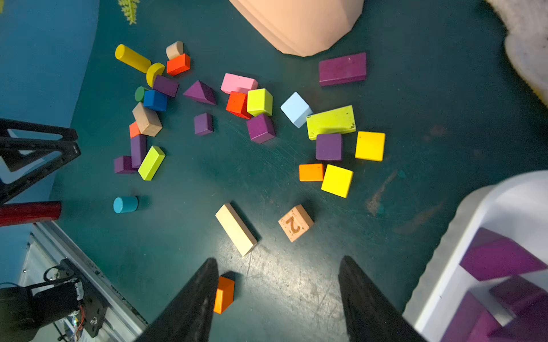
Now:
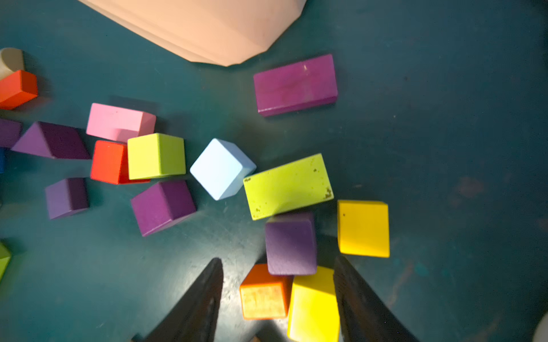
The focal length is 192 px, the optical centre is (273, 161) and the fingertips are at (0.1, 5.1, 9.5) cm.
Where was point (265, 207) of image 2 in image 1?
[317, 131]
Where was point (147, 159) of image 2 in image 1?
[257, 101]
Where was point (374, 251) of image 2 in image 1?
[374, 156]
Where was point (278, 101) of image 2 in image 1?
[331, 76]
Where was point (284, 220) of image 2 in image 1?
[327, 134]
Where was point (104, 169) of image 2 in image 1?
[234, 105]
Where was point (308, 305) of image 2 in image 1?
[334, 173]
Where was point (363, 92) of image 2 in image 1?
[382, 75]
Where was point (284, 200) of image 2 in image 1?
[328, 127]
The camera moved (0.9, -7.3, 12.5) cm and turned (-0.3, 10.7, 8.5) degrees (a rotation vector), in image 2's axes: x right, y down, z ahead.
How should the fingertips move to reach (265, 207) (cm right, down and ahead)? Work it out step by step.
In image 1: (317, 131)
Lens distortion: small, but non-square pixels can throw off triangulation
Estimated depth ~ 13.7 cm
Right of the camera ~ -0.6 cm
Down from the camera ~ 3.1 cm
From the fingertips = (right, down, depth) - fingertips = (-0.6, 3.1, 13.7) - (0.1, 5.1, 9.5) = (-0.7, -2.0, 4.2) cm
Between the fingers? no
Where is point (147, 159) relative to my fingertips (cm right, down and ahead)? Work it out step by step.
In image 1: (257, 101)
Lens distortion: small
Corrected for the turn = (257, 101) rotated by (0.3, -10.7, -8.5) degrees = (211, 103)
Shift in x = 211 - 147 = 64 px
Pixels from centre = 211 - 273 = -62 px
Depth = (focal length * move right - pixels from centre * move ahead) / shift = (192 * 0.9 - (-62) * 12.5) / 64 = (172.8 - (-775)) / 64 = 947.8 / 64 = 14.8 cm
Right of the camera = (x - centre x) * depth / focal length = (147 - 273) * 14.8 / 192 = -9.7 cm
Down from the camera = (y - centre y) * depth / focal length = (159 - 161) * 14.8 / 192 = -0.2 cm
From the fingertips = (right, down, depth) - fingertips = (-9.7, -0.2, 14.8) - (0.1, 5.1, 9.5) = (-9.8, -5.3, 5.3) cm
Between the fingers? no
